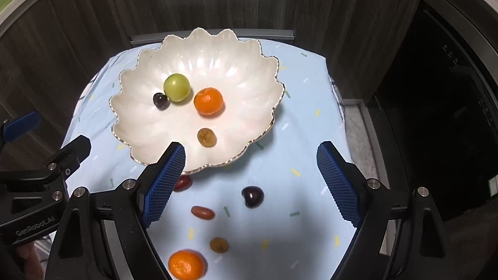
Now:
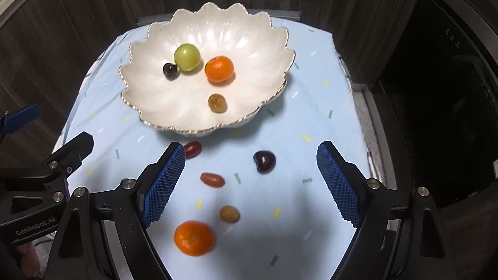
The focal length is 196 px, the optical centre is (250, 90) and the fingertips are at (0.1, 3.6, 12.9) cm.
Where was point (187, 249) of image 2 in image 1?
[180, 276]
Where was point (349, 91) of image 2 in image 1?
[341, 121]
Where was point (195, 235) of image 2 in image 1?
[187, 263]
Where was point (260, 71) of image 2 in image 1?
[250, 103]
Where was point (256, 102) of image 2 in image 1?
[244, 137]
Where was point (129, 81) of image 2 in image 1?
[119, 113]
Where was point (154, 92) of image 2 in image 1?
[145, 122]
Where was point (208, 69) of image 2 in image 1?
[197, 102]
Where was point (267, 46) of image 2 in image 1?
[257, 76]
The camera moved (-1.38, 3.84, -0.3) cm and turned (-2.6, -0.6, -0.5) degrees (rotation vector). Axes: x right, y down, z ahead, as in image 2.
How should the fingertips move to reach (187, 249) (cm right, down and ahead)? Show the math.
Match in image 1: (180, 276)
Lens distortion: too large to triangulate
Depth ≈ 15.1 cm
Right of the camera ≈ -6.9 cm
Down from the camera ≈ 17.4 cm
From the fingertips = (right, down, depth) - fingertips = (-6.9, 17.4, 15.1) - (0.1, 3.6, 12.9) = (-7.0, 13.8, 2.2) cm
Between the fingers? no
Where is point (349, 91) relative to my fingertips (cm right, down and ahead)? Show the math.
Match in image 1: (341, 121)
Lens distortion: too large to triangulate
Depth ≈ 30.7 cm
Right of the camera ≈ 17.0 cm
Down from the camera ≈ 0.2 cm
From the fingertips = (right, down, depth) - fingertips = (17.0, 0.2, 30.7) - (0.1, 3.6, 12.9) = (16.9, -3.4, 17.8) cm
Between the fingers? no
